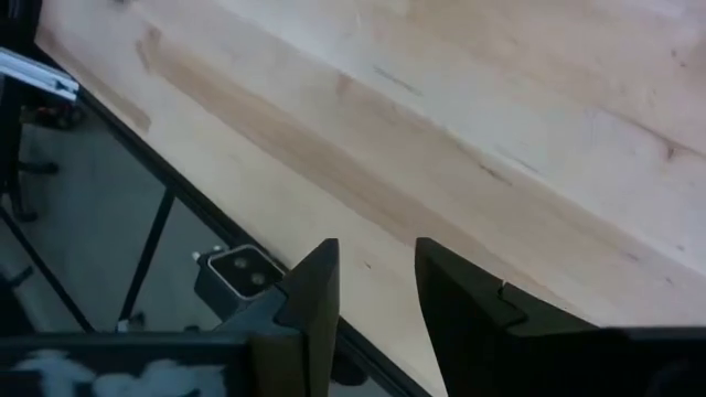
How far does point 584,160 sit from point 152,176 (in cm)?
33.7

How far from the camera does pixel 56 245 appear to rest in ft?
6.81

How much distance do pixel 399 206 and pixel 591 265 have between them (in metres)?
0.10

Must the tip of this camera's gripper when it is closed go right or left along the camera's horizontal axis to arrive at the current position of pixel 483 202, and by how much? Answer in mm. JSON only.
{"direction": "right", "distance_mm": 63}

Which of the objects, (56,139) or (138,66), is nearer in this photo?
(138,66)

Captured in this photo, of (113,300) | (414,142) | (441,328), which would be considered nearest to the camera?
(441,328)

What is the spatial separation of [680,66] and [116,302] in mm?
2204

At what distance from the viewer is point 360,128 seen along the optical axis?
0.762 ft

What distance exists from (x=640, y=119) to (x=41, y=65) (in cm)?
51.8

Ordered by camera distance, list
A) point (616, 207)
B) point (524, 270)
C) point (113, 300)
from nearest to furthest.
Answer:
point (616, 207) < point (524, 270) < point (113, 300)

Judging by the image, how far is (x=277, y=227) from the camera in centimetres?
26.8

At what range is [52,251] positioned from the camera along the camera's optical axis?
2104mm

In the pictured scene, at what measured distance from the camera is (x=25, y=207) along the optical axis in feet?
7.32

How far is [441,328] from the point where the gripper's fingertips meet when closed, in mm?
29

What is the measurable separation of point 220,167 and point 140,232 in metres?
1.65

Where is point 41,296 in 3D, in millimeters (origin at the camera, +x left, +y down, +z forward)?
(1919, 625, 2207)

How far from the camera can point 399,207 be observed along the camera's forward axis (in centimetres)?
22.3

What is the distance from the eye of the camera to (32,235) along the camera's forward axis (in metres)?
2.22

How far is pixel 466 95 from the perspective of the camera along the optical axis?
0.20m

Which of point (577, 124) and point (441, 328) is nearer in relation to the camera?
point (441, 328)

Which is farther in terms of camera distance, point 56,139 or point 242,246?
point 56,139

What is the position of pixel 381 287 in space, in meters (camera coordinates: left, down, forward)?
(-0.019, 0.059, 0.231)

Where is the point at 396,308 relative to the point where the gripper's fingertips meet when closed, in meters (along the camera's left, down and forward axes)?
(-0.018, 0.053, 0.118)

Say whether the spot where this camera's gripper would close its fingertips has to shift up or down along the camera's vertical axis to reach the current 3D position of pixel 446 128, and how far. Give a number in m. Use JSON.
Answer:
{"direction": "up", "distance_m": 0.057}

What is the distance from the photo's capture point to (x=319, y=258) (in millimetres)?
89

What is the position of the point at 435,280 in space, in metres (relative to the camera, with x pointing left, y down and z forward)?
(-0.021, 0.021, 0.089)

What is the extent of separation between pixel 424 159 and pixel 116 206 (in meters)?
1.95
